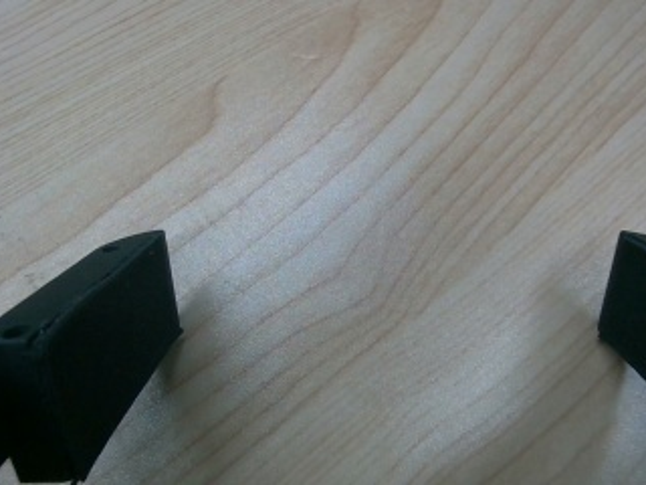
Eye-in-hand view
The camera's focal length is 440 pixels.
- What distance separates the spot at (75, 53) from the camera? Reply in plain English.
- 136 millimetres.
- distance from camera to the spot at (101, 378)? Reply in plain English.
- 67 millimetres.
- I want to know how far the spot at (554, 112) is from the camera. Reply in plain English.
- The camera is 117 millimetres from the spot at (554, 112).
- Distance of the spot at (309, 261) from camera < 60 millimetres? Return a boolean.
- False
